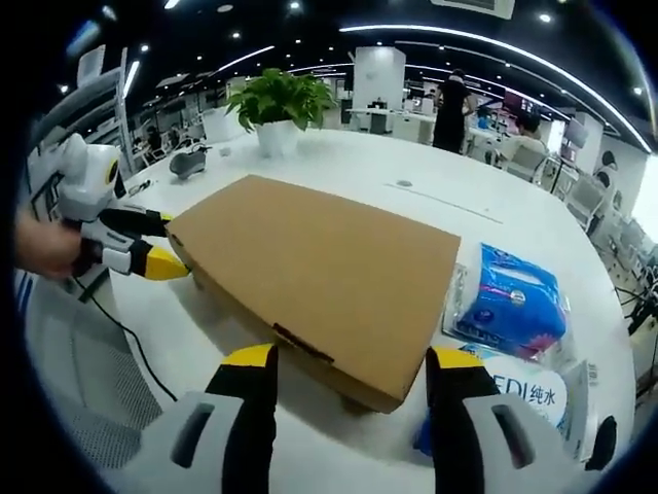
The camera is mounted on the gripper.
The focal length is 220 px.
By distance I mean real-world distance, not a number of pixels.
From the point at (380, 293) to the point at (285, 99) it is 0.661 metres.
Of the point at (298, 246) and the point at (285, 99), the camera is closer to the point at (298, 246).
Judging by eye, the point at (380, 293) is 0.127 metres from the camera.
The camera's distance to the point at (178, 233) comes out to 0.181 metres.
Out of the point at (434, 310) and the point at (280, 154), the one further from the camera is the point at (280, 154).
